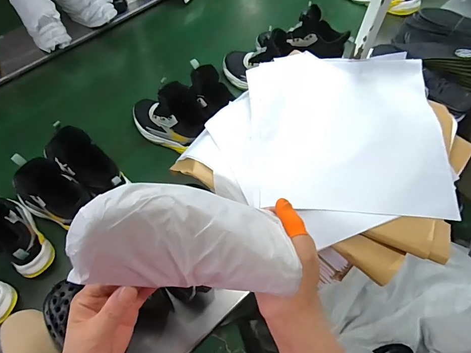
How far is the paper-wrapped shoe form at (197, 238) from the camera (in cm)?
27.3
